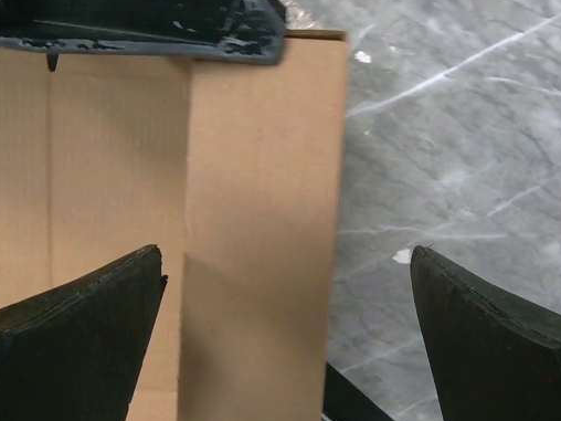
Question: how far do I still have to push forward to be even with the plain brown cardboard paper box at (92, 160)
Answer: approximately 8.0 centimeters

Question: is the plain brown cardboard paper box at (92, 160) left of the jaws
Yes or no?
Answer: yes

